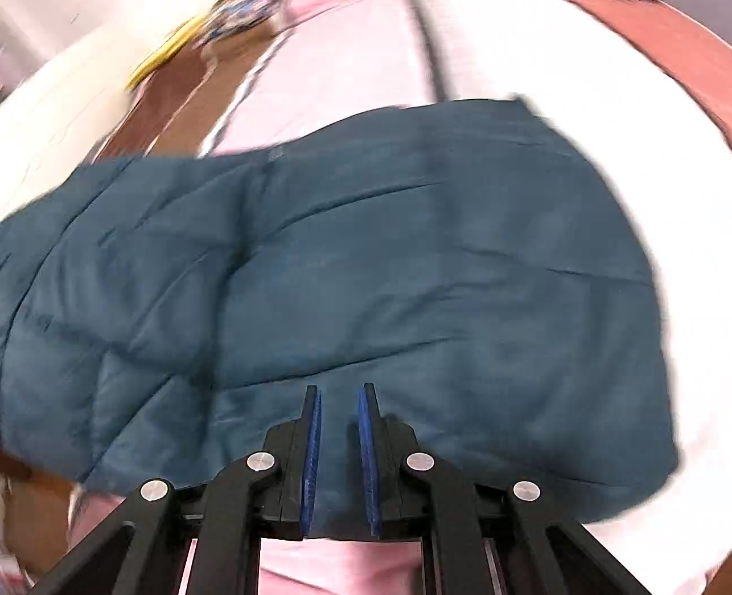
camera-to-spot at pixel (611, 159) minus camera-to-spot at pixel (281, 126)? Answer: -8.0 inches
